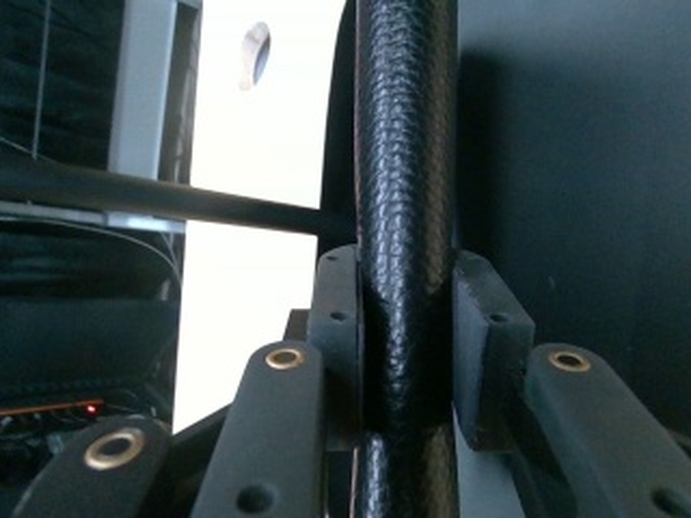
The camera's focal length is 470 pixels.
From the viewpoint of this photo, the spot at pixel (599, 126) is 0.5 ft away.
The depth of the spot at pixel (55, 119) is 5.0 ft.
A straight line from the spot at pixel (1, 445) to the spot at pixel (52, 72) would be 3.9 ft long.
